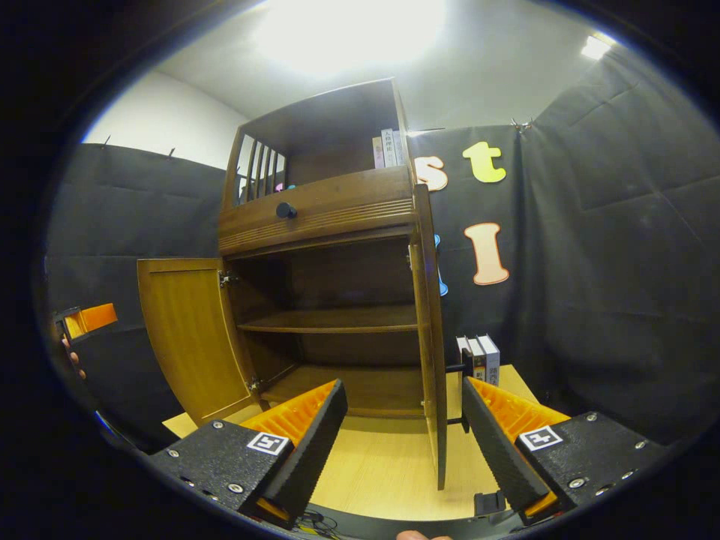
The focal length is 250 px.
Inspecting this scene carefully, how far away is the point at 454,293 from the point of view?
1008mm

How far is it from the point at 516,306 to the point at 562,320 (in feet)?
1.018

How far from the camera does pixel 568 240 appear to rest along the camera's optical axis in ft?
1.967

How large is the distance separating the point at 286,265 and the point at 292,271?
34 mm

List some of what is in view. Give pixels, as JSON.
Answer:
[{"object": "light wooden table", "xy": [385, 465]}]

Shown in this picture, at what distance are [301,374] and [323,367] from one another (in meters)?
0.088

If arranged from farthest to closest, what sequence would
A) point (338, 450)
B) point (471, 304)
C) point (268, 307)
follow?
point (471, 304)
point (268, 307)
point (338, 450)

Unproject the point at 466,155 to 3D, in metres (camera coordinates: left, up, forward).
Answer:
(-0.532, 0.701, 1.043)

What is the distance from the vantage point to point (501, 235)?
3.123 feet

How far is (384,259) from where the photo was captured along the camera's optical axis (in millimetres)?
723

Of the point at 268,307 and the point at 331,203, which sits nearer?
the point at 331,203

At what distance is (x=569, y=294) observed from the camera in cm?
57.6

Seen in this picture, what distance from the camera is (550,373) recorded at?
0.641m

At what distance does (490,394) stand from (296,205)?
535mm

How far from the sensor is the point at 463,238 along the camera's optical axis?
3.323ft

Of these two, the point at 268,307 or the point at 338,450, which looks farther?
the point at 268,307

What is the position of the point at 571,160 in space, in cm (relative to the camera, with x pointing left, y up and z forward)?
(-75.3, 48.3, 53.0)

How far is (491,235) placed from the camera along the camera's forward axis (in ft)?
3.174
